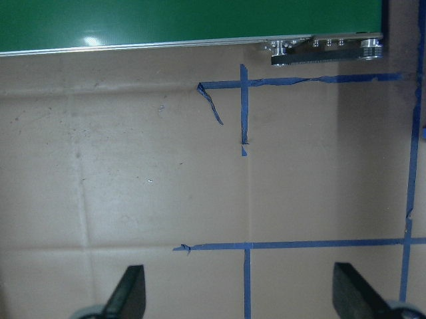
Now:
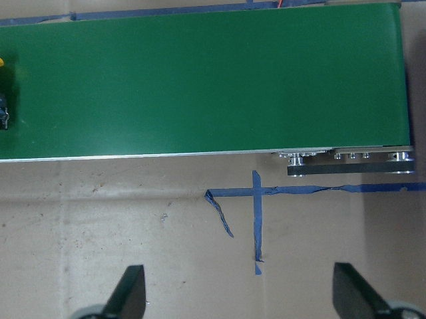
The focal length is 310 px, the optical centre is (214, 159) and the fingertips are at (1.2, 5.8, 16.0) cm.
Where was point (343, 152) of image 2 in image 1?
[321, 39]
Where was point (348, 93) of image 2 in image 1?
out of view
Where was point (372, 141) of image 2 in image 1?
[347, 28]
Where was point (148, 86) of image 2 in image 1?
out of view
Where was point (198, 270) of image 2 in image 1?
[193, 153]
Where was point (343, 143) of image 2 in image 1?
[321, 30]
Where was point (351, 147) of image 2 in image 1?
[328, 35]
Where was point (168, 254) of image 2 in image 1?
[166, 141]
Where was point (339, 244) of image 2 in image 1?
[314, 129]
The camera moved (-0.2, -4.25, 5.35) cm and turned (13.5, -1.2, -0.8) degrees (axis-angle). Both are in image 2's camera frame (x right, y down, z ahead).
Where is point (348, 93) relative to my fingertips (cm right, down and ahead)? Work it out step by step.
Match in image 1: out of view, so can't triangulate
Depth ~ 32.0 cm
Right of the camera = (x - centre x) * depth / focal length = (348 - 214) * 32.0 / 310 = 13.8 cm
Down from the camera = (y - centre y) * depth / focal length = (93 - 159) * 32.0 / 310 = -6.8 cm
Offset = (right, down, depth) - fingertips = (13.8, -6.8, 32.0) - (1.2, 5.8, 16.0) = (12.6, -12.6, 16.0) cm
If I closed now, would that point be between the fingertips? no
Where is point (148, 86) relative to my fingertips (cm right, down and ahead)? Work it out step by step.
Match in image 1: out of view, so can't triangulate
Depth ~ 33.3 cm
Right of the camera = (x - centre x) * depth / focal length = (148 - 214) * 33.3 / 310 = -7.1 cm
Down from the camera = (y - centre y) * depth / focal length = (86 - 159) * 33.3 / 310 = -7.8 cm
Offset = (right, down, depth) - fingertips = (-7.1, -7.8, 33.3) - (1.2, 5.8, 16.0) = (-8.3, -13.6, 17.3) cm
If I closed now, would that point be between the fingertips? no
